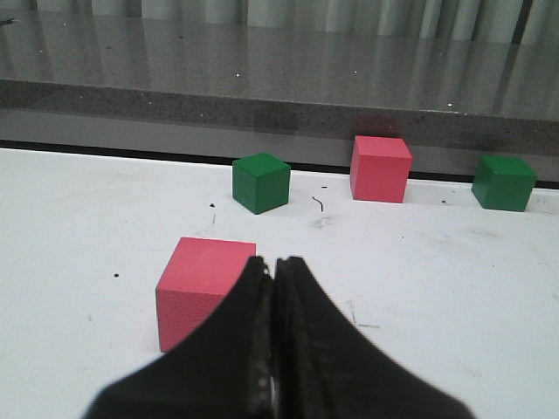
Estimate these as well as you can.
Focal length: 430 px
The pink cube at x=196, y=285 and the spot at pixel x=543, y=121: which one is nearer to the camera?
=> The pink cube at x=196, y=285
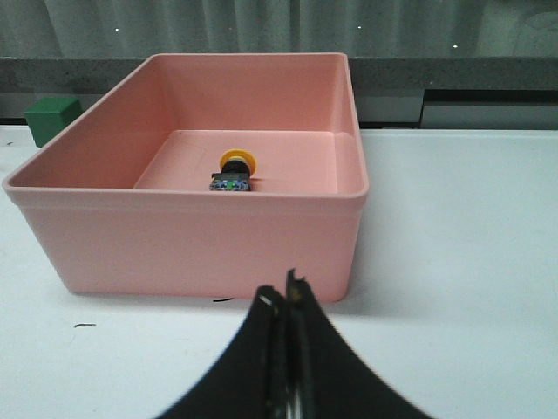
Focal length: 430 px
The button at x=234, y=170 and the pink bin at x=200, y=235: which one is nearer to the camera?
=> The pink bin
